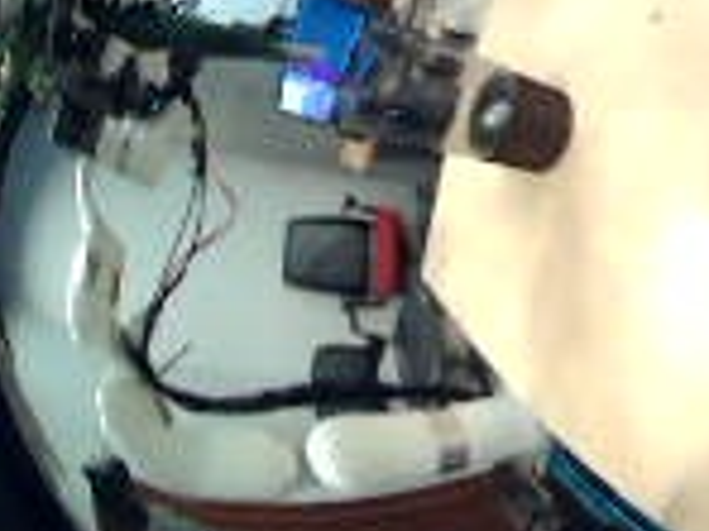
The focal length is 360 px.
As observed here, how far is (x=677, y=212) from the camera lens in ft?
0.681

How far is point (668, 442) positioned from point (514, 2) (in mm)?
698

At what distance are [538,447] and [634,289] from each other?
330 millimetres

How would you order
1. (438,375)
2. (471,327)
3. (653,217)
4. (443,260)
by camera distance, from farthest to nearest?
(438,375) > (443,260) > (471,327) > (653,217)

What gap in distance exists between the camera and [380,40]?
31.3cm

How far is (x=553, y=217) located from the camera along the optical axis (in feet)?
1.247

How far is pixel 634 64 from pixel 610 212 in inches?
6.43

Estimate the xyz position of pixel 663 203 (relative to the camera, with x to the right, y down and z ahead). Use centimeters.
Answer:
(24.6, -4.1, 22.2)

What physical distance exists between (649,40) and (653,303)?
0.270m

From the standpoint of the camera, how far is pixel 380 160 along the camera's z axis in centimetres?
279.3

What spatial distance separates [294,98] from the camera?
6.891ft

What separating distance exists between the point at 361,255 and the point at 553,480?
1949 mm

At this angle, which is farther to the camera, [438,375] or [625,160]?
[438,375]

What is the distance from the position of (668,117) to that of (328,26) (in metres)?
1.885

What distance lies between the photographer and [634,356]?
26.5 cm

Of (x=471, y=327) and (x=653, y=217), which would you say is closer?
(x=653, y=217)

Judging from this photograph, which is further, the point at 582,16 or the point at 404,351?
the point at 404,351

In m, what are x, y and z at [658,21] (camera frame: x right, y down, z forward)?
(0.261, -0.237, 0.204)

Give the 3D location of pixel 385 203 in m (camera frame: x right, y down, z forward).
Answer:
(0.216, -0.442, 2.776)

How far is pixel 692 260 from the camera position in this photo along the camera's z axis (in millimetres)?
197

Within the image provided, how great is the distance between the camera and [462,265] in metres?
0.628

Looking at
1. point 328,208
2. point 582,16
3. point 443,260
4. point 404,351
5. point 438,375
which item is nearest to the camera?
point 582,16

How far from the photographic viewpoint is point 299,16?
1692 millimetres
